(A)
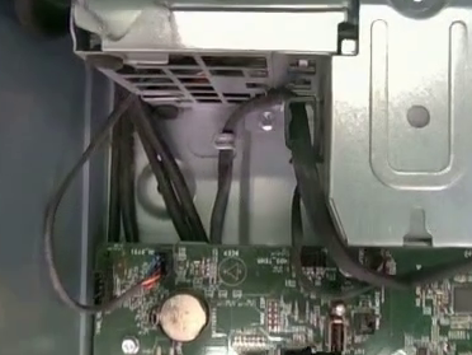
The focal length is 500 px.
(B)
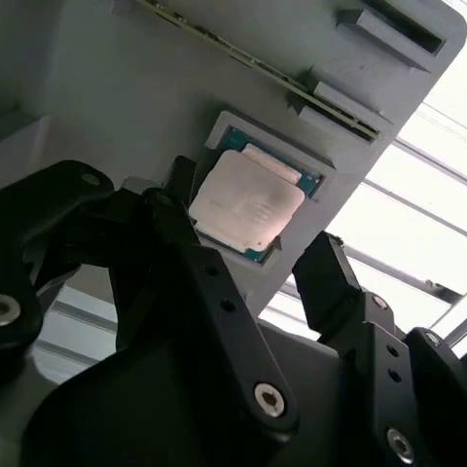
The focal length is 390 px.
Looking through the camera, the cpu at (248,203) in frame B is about 18 centimetres away.
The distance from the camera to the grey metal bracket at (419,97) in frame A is 14 centimetres.
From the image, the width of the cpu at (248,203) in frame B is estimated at 4 centimetres.
